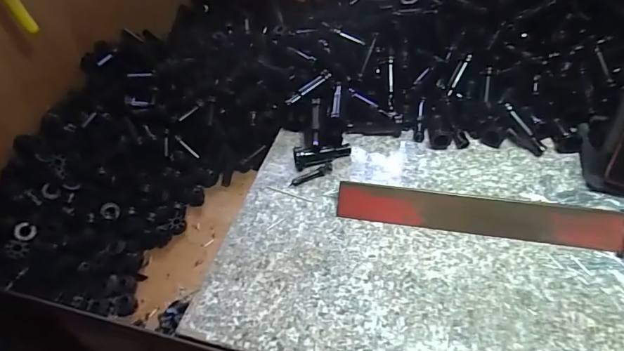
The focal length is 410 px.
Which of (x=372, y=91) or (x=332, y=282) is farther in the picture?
(x=372, y=91)

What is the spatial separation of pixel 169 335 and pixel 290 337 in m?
0.110

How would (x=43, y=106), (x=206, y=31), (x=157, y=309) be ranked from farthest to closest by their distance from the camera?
(x=206, y=31), (x=43, y=106), (x=157, y=309)

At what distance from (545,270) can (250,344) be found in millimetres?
264

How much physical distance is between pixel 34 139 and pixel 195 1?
419 mm

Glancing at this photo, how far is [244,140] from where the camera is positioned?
508 millimetres

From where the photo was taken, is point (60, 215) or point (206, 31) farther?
point (206, 31)

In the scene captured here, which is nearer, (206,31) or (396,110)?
(396,110)

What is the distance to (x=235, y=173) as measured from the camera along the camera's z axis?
506 millimetres

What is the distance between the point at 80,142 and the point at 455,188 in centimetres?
41.4

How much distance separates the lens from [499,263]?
37.2 cm

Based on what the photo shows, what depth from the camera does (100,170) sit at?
1.467ft

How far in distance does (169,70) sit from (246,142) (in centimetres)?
14.2

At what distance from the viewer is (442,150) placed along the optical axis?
48.4 cm

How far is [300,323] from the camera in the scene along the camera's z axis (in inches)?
13.51

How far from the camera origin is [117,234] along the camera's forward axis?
0.425m

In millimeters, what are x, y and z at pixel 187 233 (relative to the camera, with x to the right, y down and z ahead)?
(-136, 63, 449)

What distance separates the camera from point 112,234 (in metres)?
0.425

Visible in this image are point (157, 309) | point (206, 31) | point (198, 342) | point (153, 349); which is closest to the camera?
point (198, 342)

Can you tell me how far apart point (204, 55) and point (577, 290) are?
1.585 feet

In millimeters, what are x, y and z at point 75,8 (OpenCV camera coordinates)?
(-289, -205, 503)

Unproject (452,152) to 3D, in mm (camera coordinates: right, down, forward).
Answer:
(165, -27, 481)

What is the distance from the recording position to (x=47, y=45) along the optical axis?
47.5 centimetres
